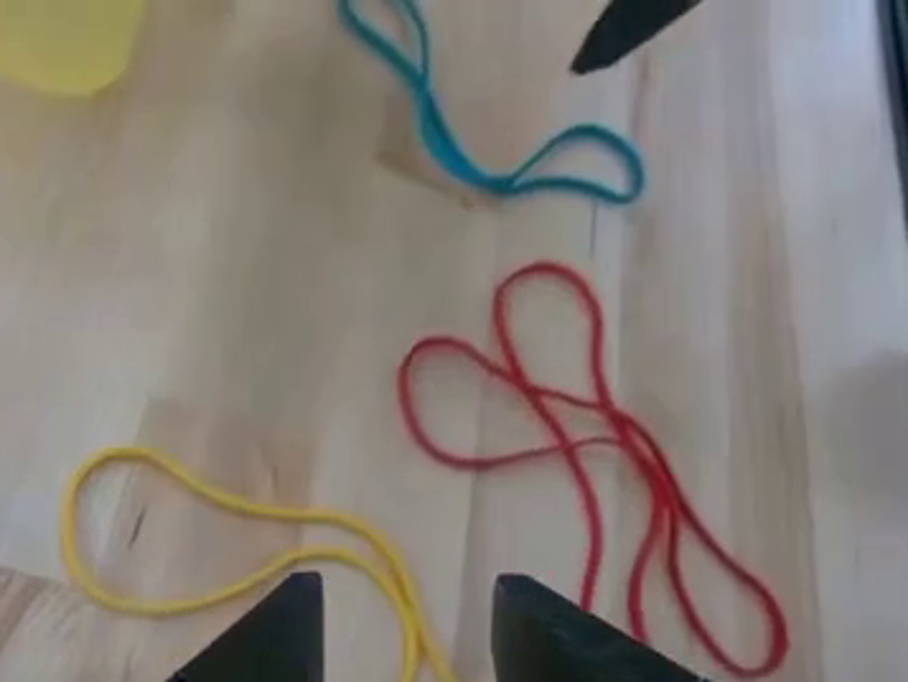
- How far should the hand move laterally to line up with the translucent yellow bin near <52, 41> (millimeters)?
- 86mm left
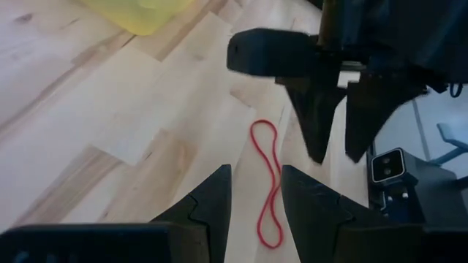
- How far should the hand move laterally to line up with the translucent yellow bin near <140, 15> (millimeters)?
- 116mm left
